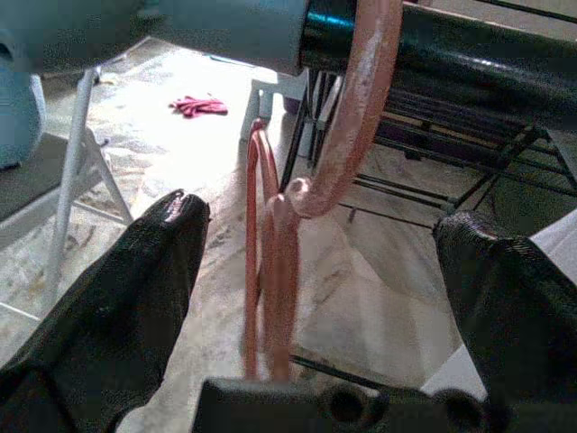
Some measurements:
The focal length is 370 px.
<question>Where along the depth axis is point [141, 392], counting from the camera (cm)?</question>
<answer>About 6.9 centimetres.</answer>
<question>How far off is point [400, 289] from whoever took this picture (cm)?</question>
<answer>About 100.7 centimetres.</answer>
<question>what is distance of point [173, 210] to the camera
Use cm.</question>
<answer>About 8.5 centimetres.</answer>
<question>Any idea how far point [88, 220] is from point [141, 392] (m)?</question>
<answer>About 1.080 metres.</answer>
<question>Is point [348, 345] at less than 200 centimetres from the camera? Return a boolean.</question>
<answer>True</answer>
